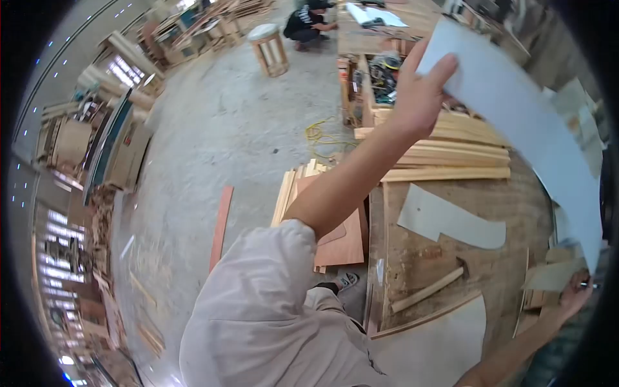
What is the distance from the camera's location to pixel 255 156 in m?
1.612

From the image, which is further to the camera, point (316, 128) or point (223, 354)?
point (316, 128)

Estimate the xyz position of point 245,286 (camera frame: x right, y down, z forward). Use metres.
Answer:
(-0.070, 0.097, 0.185)

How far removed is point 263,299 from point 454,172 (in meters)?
0.737

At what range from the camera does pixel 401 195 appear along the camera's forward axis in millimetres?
681

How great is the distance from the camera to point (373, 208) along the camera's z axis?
1.104 metres

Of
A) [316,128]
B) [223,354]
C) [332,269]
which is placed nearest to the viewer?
[223,354]

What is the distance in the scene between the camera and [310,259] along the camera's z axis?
26.5cm

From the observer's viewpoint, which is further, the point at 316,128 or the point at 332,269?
the point at 316,128

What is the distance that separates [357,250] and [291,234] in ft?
3.048

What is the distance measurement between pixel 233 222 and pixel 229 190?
0.269 m

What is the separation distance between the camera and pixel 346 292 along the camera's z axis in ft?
4.003

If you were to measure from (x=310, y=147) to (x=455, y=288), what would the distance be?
139.7 centimetres

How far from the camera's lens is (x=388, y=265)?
2.041ft

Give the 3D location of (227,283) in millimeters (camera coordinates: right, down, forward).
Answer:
(-91, 95, 184)

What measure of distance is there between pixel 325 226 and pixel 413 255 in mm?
486

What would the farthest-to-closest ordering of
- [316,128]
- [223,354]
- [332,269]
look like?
1. [316,128]
2. [332,269]
3. [223,354]

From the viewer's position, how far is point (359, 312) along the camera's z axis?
3.951ft

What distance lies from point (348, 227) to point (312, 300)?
68.5 cm

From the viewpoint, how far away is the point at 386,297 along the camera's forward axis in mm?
582

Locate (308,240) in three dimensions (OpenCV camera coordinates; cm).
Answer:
(-0.5, 6.5, 28.1)

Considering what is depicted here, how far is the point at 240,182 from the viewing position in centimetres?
158.2
